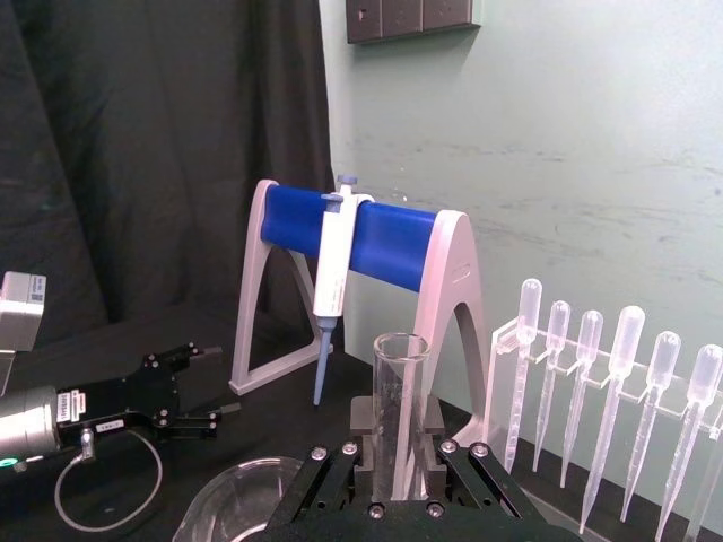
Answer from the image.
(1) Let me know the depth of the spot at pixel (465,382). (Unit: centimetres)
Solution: 91.9 cm, roughly.
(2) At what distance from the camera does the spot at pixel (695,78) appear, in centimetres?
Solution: Estimated at 52.9 cm.
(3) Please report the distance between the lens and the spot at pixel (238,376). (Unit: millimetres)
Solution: About 596 mm from the camera.
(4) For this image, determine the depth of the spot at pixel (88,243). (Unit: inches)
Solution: About 28.7 in.
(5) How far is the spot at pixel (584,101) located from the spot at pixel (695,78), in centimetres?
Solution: The distance is about 12.5 cm.
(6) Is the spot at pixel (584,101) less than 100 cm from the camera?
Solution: Yes
